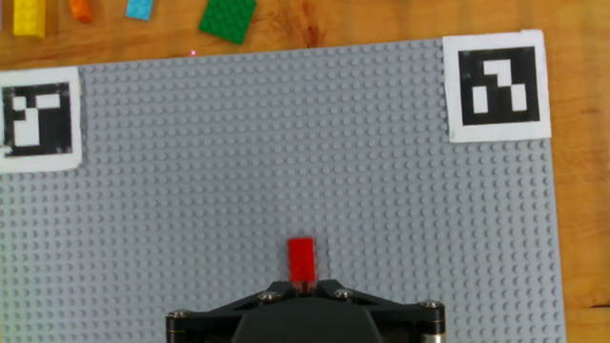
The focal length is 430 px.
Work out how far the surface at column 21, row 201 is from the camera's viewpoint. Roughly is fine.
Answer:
about 30 centimeters
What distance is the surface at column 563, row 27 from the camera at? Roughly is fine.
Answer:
about 28 centimeters
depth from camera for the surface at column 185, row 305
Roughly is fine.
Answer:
about 29 centimeters
